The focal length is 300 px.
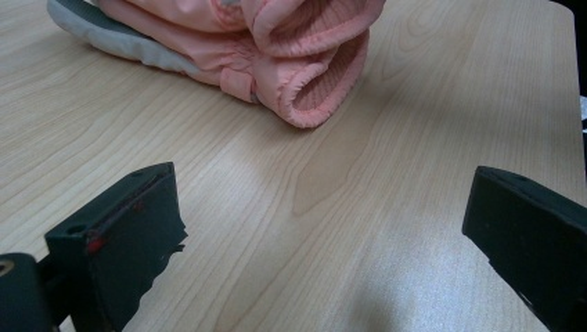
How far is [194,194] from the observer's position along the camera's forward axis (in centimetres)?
14.6

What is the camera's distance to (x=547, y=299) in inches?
2.60

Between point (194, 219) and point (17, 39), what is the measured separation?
0.220m

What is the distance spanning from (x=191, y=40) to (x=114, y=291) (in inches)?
6.22

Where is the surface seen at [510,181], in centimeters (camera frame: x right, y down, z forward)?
(5.5, 0.4, 7.6)

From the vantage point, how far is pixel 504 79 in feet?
0.731

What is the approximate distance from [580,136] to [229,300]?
0.227m

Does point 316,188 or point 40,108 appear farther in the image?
point 40,108

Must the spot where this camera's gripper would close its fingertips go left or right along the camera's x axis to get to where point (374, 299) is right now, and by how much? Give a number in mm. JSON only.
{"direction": "right", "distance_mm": 23}

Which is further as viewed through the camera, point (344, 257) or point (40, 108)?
point (40, 108)

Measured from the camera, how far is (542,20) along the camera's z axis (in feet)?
0.958

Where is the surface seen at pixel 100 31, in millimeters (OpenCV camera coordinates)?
(-130, -91, 201)

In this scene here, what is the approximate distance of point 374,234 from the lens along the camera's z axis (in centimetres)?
13.7

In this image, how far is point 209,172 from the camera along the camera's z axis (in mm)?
155

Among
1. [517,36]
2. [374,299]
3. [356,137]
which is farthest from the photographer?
[517,36]

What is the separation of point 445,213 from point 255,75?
0.407 feet

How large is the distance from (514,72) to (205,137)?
0.767 feet

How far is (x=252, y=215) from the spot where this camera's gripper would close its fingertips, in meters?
0.042

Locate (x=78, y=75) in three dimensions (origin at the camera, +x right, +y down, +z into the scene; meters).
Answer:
(-0.145, -0.062, 0.201)

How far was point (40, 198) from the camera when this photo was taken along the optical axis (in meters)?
0.140

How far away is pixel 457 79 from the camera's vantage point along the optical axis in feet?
0.722

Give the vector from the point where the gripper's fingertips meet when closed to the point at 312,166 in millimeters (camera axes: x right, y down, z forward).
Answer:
(0, -7, 47)

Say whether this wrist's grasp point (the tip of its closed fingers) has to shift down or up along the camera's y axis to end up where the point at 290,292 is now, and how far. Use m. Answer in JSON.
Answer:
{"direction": "down", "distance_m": 0.043}

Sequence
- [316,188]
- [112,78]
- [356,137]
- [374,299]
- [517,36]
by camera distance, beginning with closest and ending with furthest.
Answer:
[374,299] → [316,188] → [356,137] → [112,78] → [517,36]

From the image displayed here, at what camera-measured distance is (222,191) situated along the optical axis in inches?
5.82

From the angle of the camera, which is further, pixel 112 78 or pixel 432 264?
pixel 112 78
